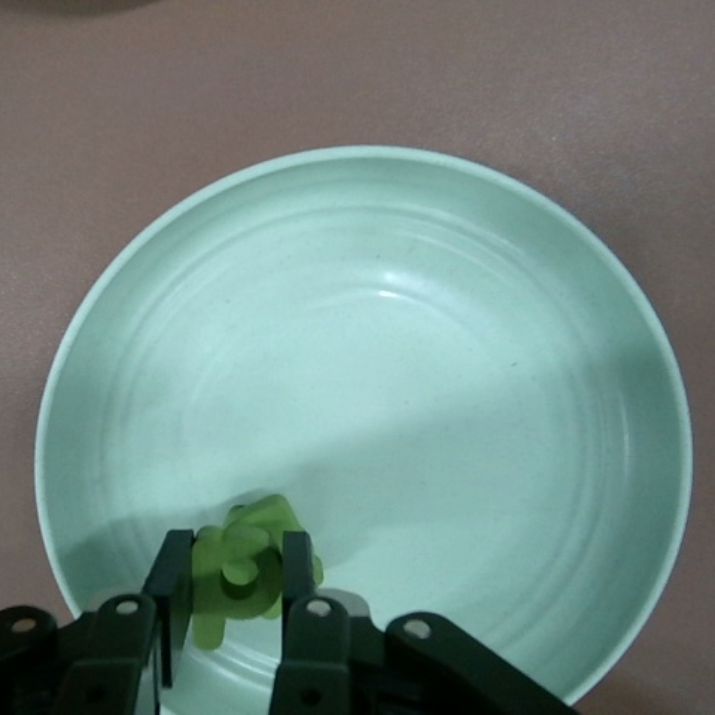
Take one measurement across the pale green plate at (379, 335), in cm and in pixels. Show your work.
True size ≈ 18.8 cm
Opposite edges: (60, 347), (690, 461)
Apparent size = √((690 − 60)² + (461 − 347)²) = 640 px
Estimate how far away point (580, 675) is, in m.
0.181
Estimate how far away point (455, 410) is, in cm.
19.4
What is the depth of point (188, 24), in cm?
18.3
